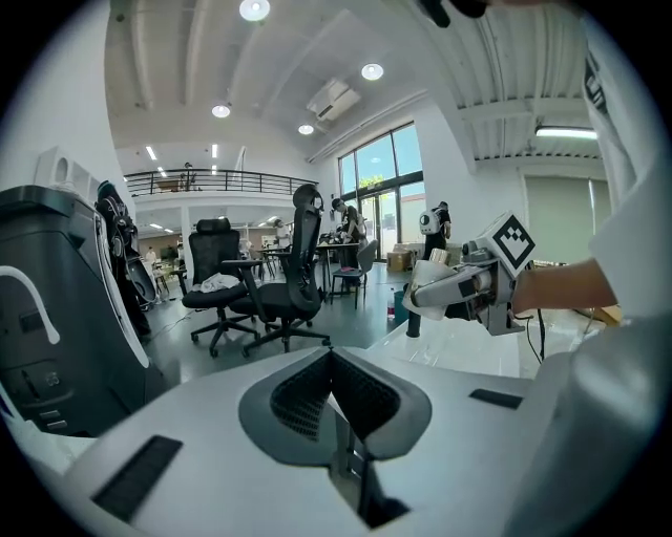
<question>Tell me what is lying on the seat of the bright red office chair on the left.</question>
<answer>The chair is black, not red; a whitish cloth lies on it.</answer>
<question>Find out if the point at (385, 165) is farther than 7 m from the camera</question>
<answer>No.</answer>
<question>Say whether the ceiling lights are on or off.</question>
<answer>They are on.</answer>
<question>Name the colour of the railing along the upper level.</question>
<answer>The railing along the upper level is black.</answer>
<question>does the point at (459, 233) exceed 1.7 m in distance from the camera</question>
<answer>Yes.</answer>
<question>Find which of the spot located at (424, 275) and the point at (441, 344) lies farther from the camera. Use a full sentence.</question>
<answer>Between the spot located at (424, 275) and the point at (441, 344), the greater distance from the camera belongs to the point at (441, 344).</answer>
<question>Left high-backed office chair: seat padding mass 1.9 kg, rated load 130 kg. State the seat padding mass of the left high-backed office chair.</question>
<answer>1.9 kg</answer>
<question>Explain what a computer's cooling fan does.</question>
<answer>It moves air over hot components to keep them from overheating.</answer>
